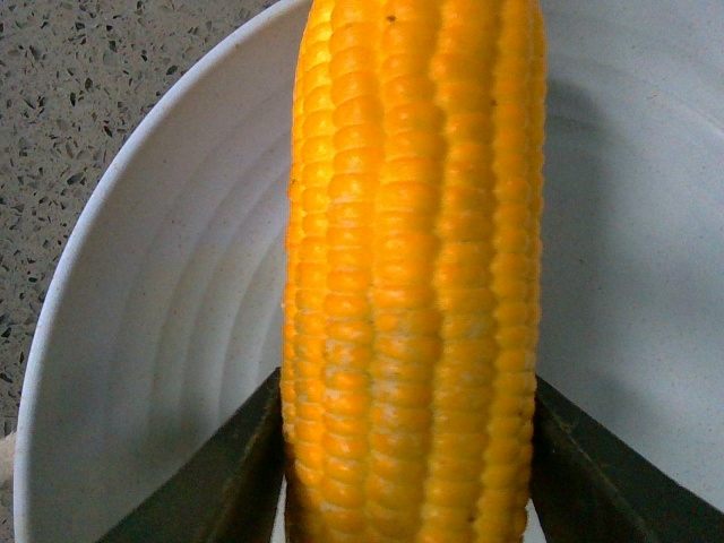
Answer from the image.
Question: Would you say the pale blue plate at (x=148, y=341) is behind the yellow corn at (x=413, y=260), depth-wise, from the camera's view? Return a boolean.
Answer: True

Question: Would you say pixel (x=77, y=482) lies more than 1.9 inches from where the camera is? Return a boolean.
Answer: True

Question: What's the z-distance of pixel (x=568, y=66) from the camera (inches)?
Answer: Approx. 4.6 inches

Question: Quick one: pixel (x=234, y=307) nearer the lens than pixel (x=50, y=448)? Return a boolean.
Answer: False

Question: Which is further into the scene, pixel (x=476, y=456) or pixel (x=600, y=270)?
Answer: Pixel (x=600, y=270)

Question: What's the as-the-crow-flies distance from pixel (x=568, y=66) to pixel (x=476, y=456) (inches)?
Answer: Approx. 4.0 inches

